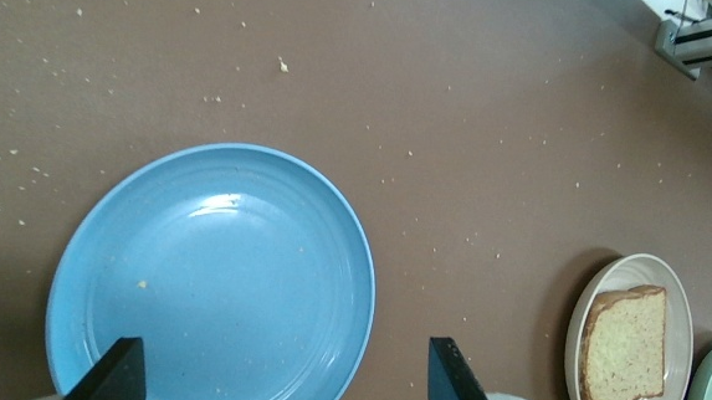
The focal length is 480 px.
Query: Which side of the image, left or right, is farther from the blue plate at (224, 254)?
Result: right
Query: If you had to nudge the slice at (621, 349) into the gripper's reach, which direction, left or right, in the camera frame would you nudge it?
Result: left
Query: Looking at a transparency of this image from the side where it reads correctly, is the slice at (621, 349) to the left or right?
Result: right
